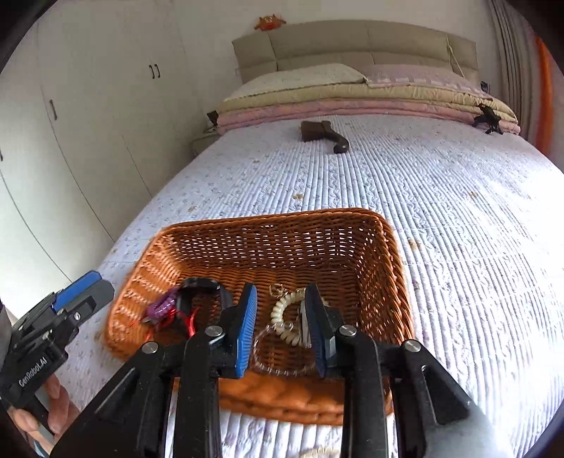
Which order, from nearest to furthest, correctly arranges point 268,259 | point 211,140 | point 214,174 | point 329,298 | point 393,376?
1. point 393,376
2. point 329,298
3. point 268,259
4. point 214,174
5. point 211,140

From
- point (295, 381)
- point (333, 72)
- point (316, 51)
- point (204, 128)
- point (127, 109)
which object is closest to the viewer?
point (295, 381)

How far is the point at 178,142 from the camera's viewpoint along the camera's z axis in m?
1.42

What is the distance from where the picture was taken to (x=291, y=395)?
4.51 inches

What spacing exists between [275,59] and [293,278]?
156.0 centimetres

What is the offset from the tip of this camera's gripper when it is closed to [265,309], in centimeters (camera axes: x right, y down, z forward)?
(-1.6, 3.9, 7.8)

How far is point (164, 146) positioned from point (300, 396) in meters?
1.63

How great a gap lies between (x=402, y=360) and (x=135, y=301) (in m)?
0.27

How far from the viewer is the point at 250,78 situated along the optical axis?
1.28 metres

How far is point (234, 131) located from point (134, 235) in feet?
2.36

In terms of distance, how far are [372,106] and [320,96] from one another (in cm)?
24.0

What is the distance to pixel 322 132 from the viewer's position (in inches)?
23.85

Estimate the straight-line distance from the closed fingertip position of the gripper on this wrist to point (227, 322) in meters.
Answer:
0.05

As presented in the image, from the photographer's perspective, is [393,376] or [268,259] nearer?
[393,376]

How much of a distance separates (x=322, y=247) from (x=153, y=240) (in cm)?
21.8

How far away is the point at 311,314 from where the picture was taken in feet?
0.32

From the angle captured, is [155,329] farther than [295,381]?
Yes

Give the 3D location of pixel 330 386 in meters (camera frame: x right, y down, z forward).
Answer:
(0.040, 0.123, 0.141)

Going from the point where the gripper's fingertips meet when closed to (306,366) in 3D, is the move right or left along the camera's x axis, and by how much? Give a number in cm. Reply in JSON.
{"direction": "right", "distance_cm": 2.0}

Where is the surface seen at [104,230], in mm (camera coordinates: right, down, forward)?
(-959, -20, 891)

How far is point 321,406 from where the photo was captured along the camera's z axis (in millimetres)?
96

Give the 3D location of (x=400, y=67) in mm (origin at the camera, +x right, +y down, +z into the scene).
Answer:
(625, -873, 745)

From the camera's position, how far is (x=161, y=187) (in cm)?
130.9

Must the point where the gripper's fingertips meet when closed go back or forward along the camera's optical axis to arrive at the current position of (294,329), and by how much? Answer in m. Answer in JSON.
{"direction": "forward", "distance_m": 0.046}

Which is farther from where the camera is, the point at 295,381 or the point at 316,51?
the point at 316,51

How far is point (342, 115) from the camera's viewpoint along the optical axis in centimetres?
83.4

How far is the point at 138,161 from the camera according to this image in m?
1.09
